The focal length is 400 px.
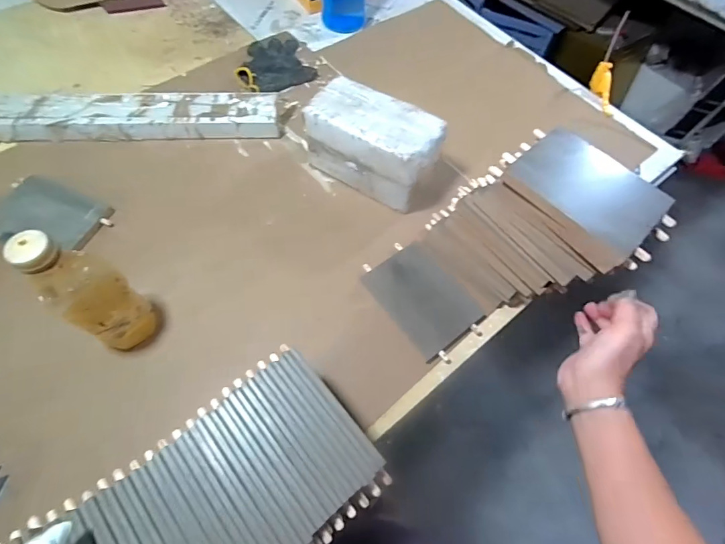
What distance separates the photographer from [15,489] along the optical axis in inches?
18.51

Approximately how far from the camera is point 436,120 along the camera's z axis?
1.983ft

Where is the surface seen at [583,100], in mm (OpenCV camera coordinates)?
(474, -366, 857)

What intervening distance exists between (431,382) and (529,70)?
0.775 m

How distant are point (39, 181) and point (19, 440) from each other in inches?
15.90

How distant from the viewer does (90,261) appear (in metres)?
0.438

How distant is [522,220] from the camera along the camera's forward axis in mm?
479

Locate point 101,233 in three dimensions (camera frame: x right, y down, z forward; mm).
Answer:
(-402, -59, 617)

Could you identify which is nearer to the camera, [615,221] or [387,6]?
[615,221]

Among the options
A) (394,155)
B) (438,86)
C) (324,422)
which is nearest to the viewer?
(324,422)

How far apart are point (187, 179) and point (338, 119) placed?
292 mm

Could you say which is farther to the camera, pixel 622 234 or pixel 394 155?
pixel 394 155

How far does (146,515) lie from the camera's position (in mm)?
369

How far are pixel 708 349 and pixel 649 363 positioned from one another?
217 millimetres

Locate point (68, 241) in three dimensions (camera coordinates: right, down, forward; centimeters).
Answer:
(-42.6, -4.4, 58.1)

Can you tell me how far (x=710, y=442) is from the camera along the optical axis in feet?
5.093

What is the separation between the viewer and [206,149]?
71.9 centimetres

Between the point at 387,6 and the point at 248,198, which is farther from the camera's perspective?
the point at 387,6

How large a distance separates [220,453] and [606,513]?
359 millimetres

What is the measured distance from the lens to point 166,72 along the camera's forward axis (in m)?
0.817

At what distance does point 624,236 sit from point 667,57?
64.48 inches

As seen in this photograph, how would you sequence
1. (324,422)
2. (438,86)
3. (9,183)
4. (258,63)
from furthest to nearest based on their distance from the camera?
(438,86) → (258,63) → (9,183) → (324,422)

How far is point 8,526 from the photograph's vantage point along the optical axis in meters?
0.441
